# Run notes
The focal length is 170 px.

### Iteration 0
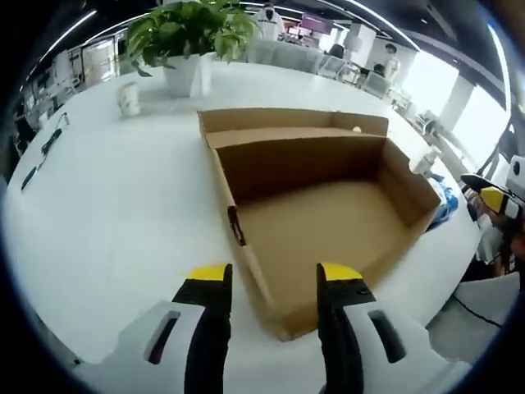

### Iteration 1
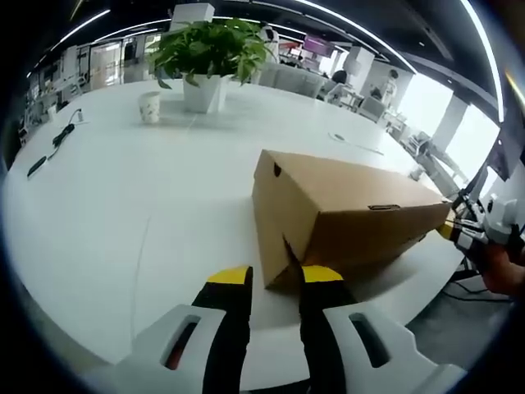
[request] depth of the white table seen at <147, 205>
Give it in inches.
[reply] 8.6 inches.
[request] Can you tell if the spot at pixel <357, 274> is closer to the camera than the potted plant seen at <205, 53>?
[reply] Yes.
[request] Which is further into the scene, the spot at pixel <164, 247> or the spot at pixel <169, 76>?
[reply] The spot at pixel <169, 76>.
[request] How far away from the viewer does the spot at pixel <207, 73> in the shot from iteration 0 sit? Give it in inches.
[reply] 15.4 inches.
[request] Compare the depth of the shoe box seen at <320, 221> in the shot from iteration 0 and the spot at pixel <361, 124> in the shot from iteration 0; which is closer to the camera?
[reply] The shoe box seen at <320, 221> in the shot from iteration 0.
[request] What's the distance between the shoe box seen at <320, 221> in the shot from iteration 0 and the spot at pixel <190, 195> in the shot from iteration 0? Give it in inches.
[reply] 6.8 inches.
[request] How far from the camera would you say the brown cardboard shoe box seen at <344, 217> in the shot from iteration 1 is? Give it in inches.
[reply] 3.7 inches.
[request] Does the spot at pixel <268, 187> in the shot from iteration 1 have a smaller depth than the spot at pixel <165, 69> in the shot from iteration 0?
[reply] Yes.
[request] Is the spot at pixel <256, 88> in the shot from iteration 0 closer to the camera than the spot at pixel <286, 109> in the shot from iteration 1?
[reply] Yes.
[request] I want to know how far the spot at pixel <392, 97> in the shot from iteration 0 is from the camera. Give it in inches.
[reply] 118.8 inches.
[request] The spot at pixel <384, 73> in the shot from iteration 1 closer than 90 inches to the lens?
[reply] No.
